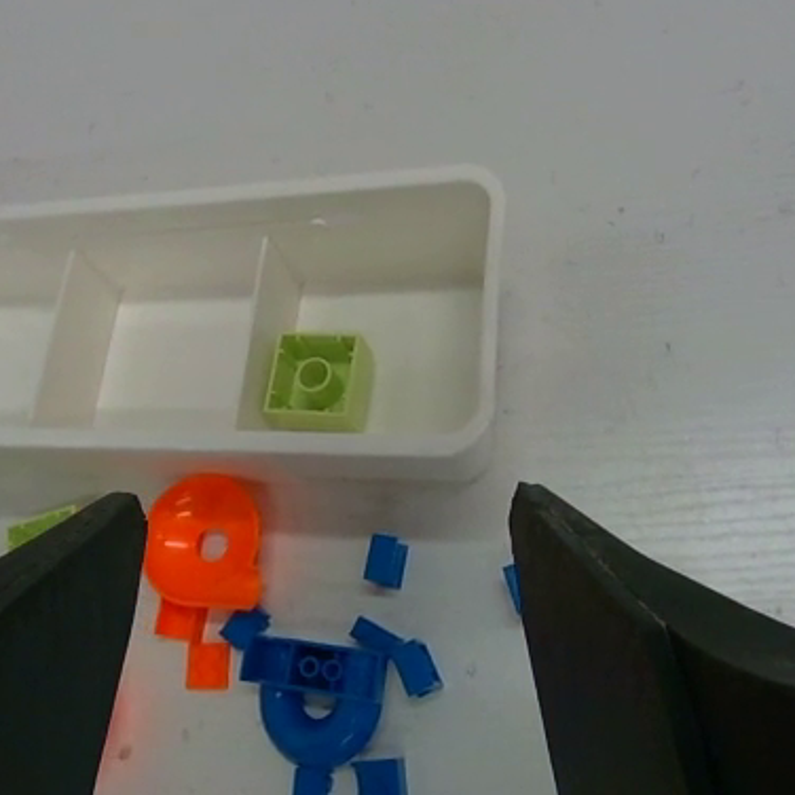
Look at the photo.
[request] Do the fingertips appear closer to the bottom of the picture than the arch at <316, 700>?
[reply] no
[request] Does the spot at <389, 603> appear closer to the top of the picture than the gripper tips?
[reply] no
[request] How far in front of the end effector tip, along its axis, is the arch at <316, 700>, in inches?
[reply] roughly 0.9 in
